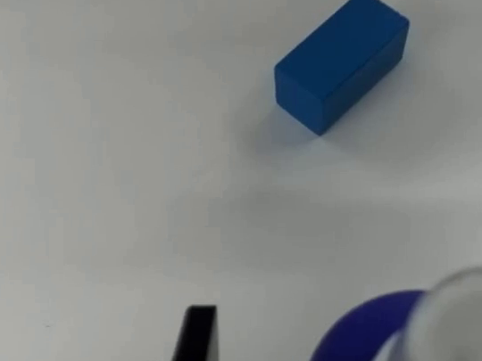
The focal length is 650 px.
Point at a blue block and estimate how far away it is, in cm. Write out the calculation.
Location: (344, 57)
Edge pixels: (287, 111), (394, 10)
Span in pixels = √((394 − 287)² + (111 − 10)²) = 147 px
Real span ≈ 6.7 cm
Depth = focal length × real span ÷ span in pixels = 650 × 6.7 ÷ 147 = 29.6 cm
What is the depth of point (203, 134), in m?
0.319
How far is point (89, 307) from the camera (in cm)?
28.9
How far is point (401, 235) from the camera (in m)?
0.291
